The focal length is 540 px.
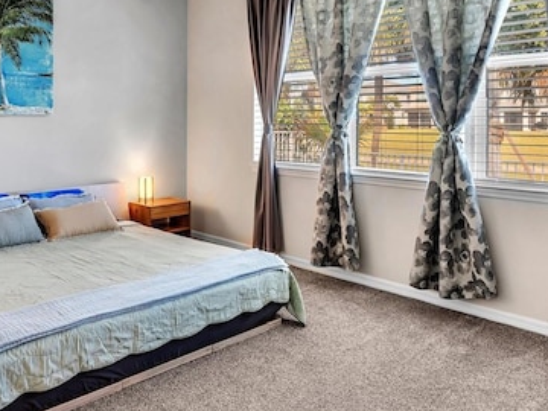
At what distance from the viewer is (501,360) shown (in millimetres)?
3114

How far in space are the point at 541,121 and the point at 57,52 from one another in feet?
11.7

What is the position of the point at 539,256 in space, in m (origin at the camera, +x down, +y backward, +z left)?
(0.27, -3.43, -1.50)

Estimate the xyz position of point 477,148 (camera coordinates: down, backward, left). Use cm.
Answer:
(-38, -362, -127)

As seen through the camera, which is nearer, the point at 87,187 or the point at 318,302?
the point at 318,302

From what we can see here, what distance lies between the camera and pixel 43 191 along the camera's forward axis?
14.3 ft

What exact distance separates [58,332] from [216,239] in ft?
10.1

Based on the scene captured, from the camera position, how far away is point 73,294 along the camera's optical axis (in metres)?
2.63

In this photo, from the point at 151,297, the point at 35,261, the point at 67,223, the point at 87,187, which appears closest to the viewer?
the point at 151,297

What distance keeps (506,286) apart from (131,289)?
2.26 m

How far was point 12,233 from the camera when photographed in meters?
3.49

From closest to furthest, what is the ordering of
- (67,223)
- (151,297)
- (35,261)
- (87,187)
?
(151,297), (35,261), (67,223), (87,187)

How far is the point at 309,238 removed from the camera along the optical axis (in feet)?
14.9

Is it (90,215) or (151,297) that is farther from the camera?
(90,215)

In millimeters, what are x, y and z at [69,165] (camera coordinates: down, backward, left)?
(-347, -4507, 1799)

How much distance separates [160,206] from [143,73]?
1.30 m

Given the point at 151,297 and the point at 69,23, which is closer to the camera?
the point at 151,297

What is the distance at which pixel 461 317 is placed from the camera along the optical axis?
12.1ft

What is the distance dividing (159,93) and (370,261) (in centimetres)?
253

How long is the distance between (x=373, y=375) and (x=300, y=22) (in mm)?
2747

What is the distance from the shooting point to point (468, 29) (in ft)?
11.2

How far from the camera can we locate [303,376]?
109 inches

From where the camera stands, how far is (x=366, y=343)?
322cm
